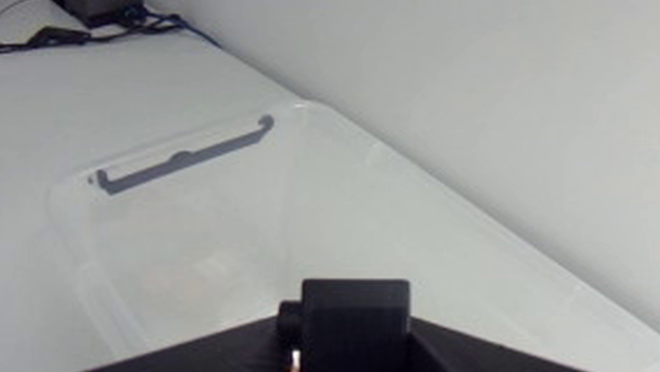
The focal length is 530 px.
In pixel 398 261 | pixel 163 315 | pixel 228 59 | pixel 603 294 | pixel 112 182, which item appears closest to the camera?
pixel 112 182

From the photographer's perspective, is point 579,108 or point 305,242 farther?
point 579,108

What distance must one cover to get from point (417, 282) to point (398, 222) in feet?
0.125

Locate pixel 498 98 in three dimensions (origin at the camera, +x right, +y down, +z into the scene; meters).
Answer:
(0.174, -0.090, 0.523)

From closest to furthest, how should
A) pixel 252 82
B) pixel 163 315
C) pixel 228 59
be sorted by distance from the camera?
pixel 163 315 → pixel 252 82 → pixel 228 59

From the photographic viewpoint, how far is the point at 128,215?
0.288m

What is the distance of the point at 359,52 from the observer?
25.13 inches

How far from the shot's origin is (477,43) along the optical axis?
0.516 m

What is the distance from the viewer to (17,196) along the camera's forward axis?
483mm

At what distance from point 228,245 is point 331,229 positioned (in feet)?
0.231

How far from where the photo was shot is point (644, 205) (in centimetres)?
44.2

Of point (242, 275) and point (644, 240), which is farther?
point (644, 240)

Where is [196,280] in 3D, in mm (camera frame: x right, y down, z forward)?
(-91, 64, 350)

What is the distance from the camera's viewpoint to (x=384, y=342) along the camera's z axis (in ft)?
0.291

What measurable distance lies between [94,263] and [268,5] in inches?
23.31

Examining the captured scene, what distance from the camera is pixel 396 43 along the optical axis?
1.947 feet

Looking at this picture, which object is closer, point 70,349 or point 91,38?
point 70,349

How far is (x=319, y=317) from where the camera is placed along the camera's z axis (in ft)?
0.299

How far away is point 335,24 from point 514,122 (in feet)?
0.862

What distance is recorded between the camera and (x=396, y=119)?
0.634 metres

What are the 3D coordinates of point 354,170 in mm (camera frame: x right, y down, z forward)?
(15, -9, 324)

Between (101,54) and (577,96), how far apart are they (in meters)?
0.678

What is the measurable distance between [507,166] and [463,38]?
144 millimetres
